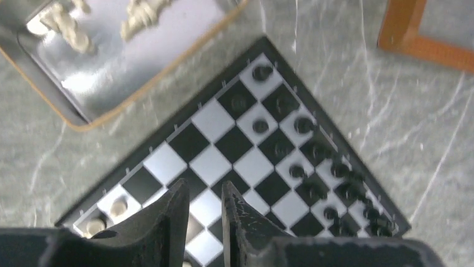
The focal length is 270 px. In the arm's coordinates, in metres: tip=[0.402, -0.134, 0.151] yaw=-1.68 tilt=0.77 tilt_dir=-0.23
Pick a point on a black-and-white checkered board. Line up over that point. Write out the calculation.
Black-and-white checkered board: pixel (214, 151)
Going straight down, the gripper lands at: (196, 154)
Gap right in the picture ≈ 0.019 m
Gap up in the picture ≈ 0.004 m
Picture right, in the arm's axes = (cos(yaw), sin(yaw)) = (cos(-1.68), sin(-1.68)) = (-0.109, -0.994)
Picture up, in the arm's axes = (-sin(yaw), cos(yaw)) = (0.994, -0.109)
Move = gap right × picture right + gap up × picture up = 0.019 × (-0.109, -0.994) + 0.004 × (0.994, -0.109) = (0.002, -0.019) m
New position = tip + move = (0.402, -0.134) + (0.002, -0.019) = (0.404, -0.153) m
Distance to move = √(0.002² + (-0.019)²) = 0.019 m
Lined up to begin with (within 0.02 m)? 0.019 < 0.02, so yes
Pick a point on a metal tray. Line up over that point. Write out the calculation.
Metal tray: pixel (88, 84)
Going straight down, the gripper lands at: (196, 154)
Gap right in the picture ≈ -0.106 m
Gap up in the picture ≈ 0.069 m
Picture right, in the arm's axes = (cos(yaw), sin(yaw)) = (cos(-1.68), sin(-1.68)) = (-0.109, -0.994)
Picture up, in the arm's axes = (-sin(yaw), cos(yaw)) = (0.994, -0.109)
Move = gap right × picture right + gap up × picture up = -0.106 × (-0.109, -0.994) + 0.069 × (0.994, -0.109) = (0.080, 0.098) m
New position = tip + move = (0.402, -0.134) + (0.080, 0.098) = (0.482, -0.036) m
Distance to move = √(0.080² + 0.098²) = 0.127 m
Lined up to begin with (within 0.02 m)? 0.127 ≥ 0.02, so no
